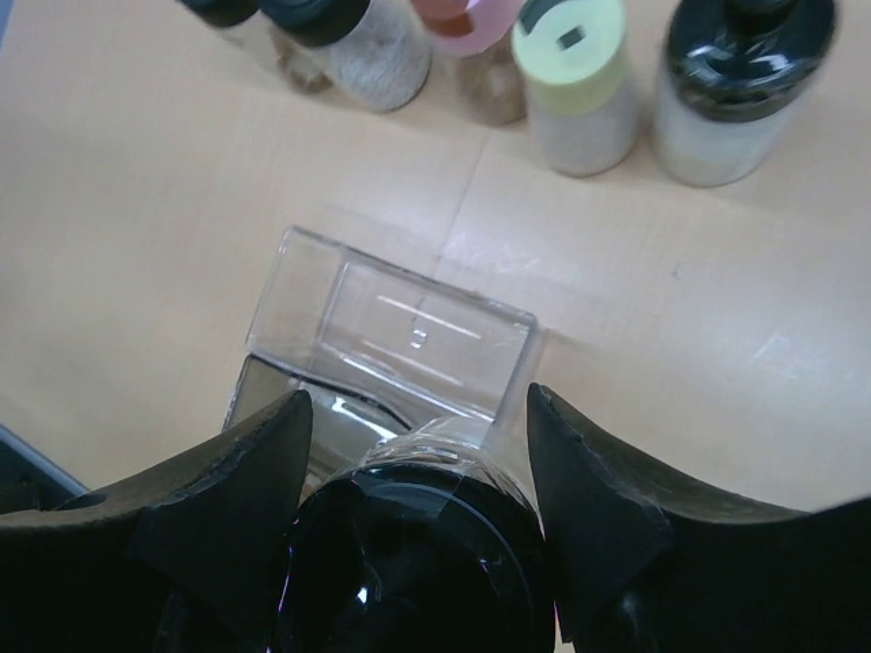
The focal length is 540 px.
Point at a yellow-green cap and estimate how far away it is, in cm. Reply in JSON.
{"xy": [566, 41], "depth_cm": 21.9}
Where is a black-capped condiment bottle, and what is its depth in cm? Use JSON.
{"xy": [742, 61], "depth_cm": 19.0}
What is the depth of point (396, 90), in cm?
34.3
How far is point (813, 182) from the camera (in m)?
0.277
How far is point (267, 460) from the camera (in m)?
0.109
